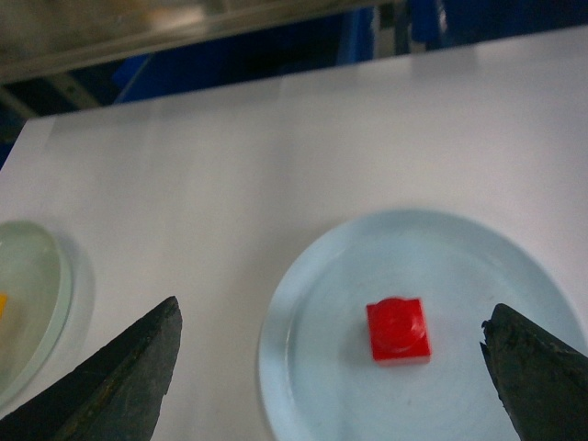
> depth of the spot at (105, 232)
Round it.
Depth: 13 in.
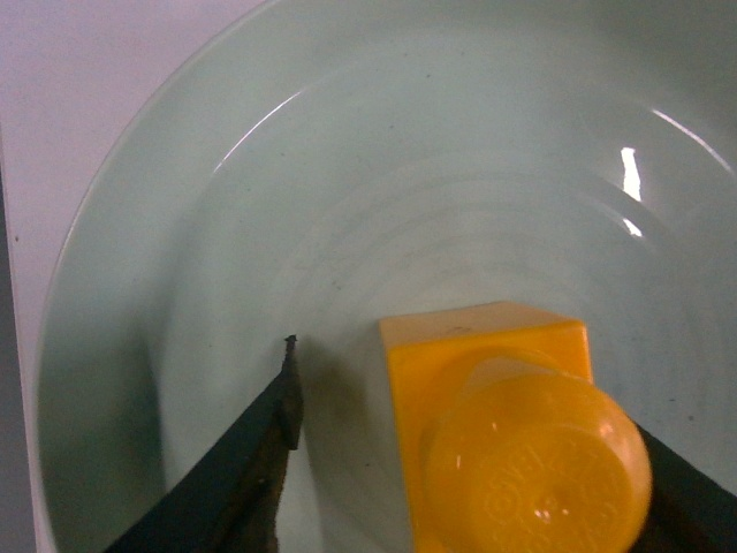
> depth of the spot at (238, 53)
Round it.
Depth: 3 in.
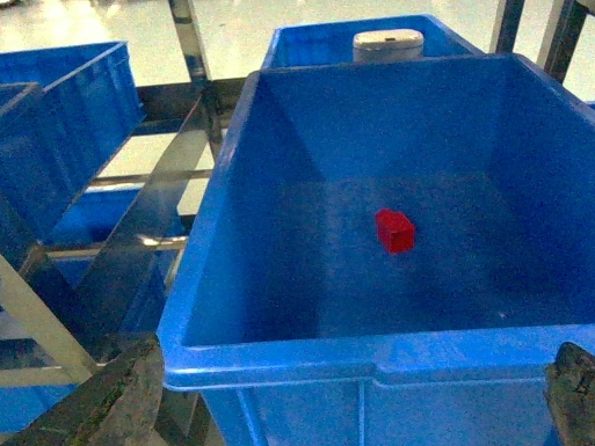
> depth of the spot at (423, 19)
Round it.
Depth: 37 in.
